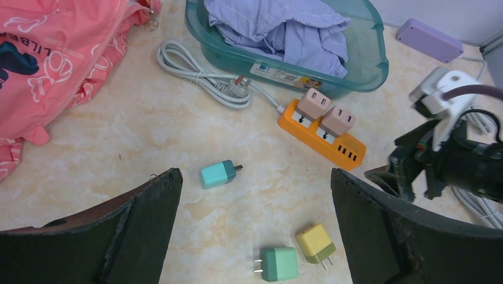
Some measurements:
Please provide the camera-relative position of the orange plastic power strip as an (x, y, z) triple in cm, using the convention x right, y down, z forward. (15.2, 1.8, 43.5)
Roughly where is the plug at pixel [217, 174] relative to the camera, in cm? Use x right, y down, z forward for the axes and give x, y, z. (-5.2, 4.5, 34.9)
